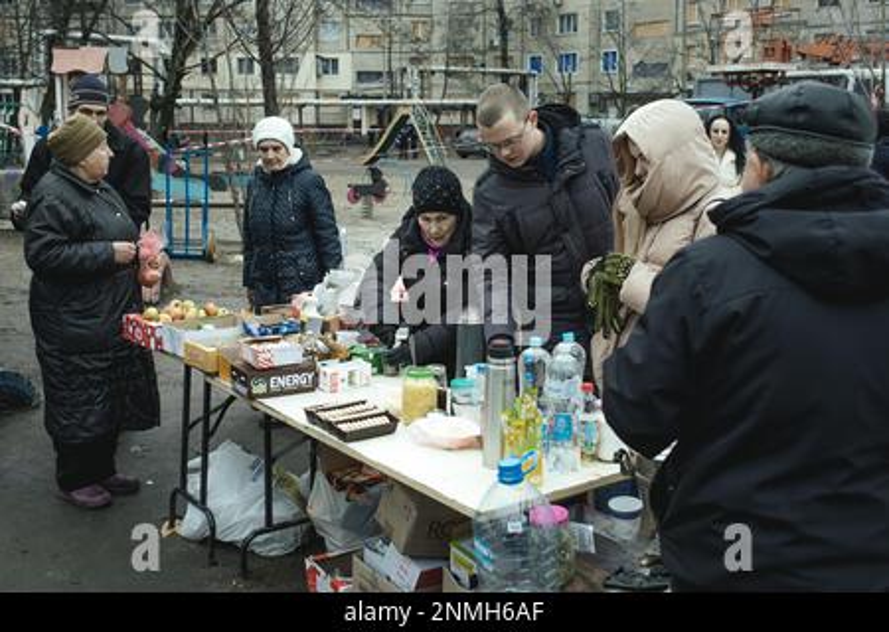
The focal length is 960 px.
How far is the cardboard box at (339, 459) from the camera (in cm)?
387.3
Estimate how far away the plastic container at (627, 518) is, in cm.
313.9
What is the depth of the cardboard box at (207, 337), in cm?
414.8
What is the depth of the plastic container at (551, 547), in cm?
262.3
